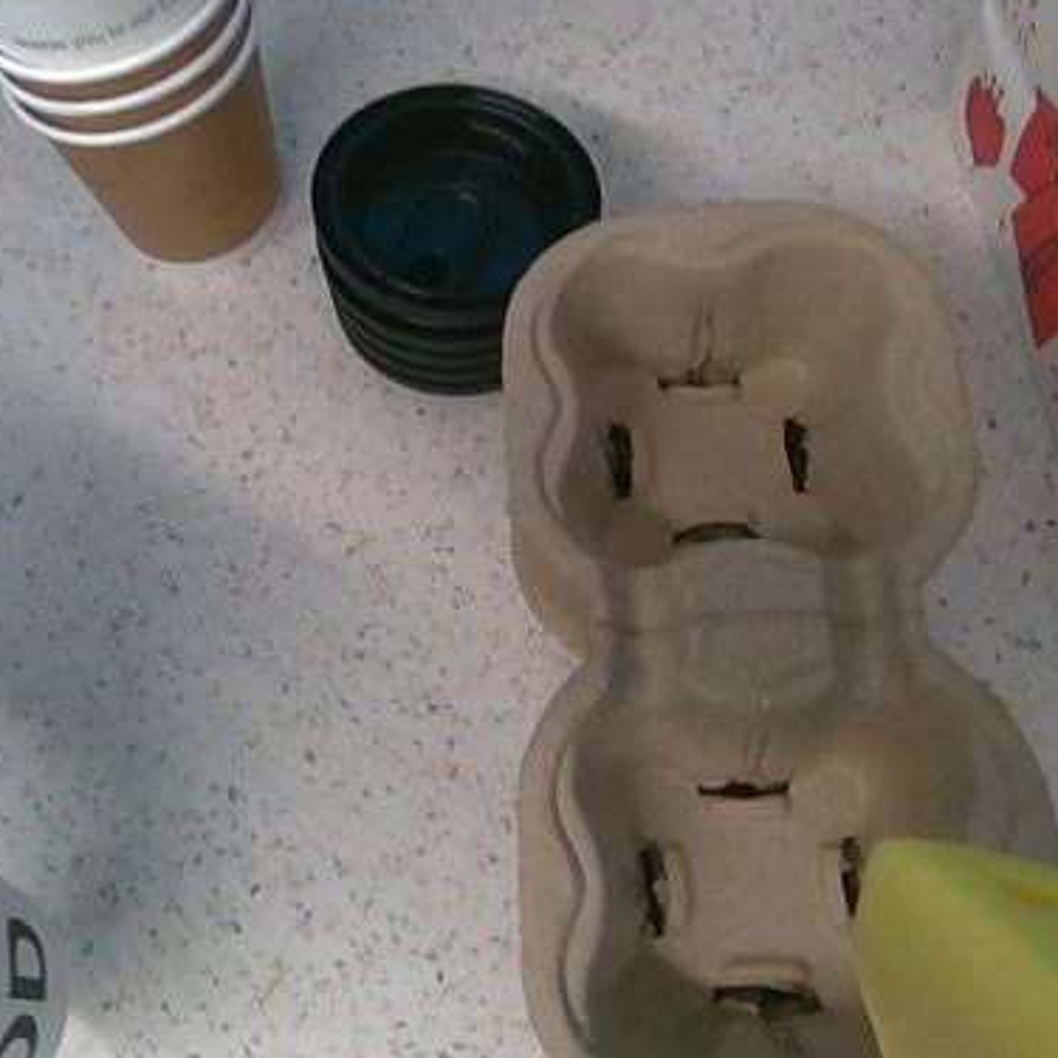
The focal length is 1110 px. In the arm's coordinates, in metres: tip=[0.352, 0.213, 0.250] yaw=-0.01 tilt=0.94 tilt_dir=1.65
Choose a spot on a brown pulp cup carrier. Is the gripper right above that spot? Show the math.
Brown pulp cup carrier: at (740, 444)
Spot straight below the gripper: (511, 1004)
Gap right in the image ~ 0.071 m
Gap up in the image ~ 0.133 m
Image right, in the arm's axes = (cos(yaw), sin(yaw)) = (cos(-0.01), sin(-0.01)) = (1.000, -0.010)
Image up, in the arm's axes = (-sin(yaw), cos(yaw)) = (0.010, 1.000)
Move = gap right * image right + gap up * image up = 0.071 * (1.000, -0.010) + 0.133 * (0.010, 1.000) = (0.072, 0.132) m
Target = tip + move = (0.352, 0.213) + (0.072, 0.132) = (0.424, 0.345) m
Distance to move = sqrt(0.072**2 + 0.132**2) = 0.150 m
Lined up (within 0.02 m)? 0.150 >= 0.02, so no
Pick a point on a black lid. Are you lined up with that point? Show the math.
Black lid: at (447, 184)
Spot straight below the gripper: (511, 1004)
Gap right in the image ~ -0.006 m
Gap up in the image ~ 0.247 m
Image right, in the arm's axes = (cos(yaw), sin(yaw)) = (cos(-0.01), sin(-0.01)) = (1.000, -0.010)
Image up, in the arm's axes = (-sin(yaw), cos(yaw)) = (0.010, 1.000)
Move = gap right * image right + gap up * image up = -0.006 * (1.000, -0.010) + 0.247 * (0.010, 1.000) = (-0.004, 0.247) m
Target = tip + move = (0.352, 0.213) + (-0.004, 0.247) = (0.348, 0.460) m
Distance to move = sqrt((-0.004)**2 + 0.247**2) = 0.247 m
Lined up (within 0.02 m)? 0.247 >= 0.02, so no
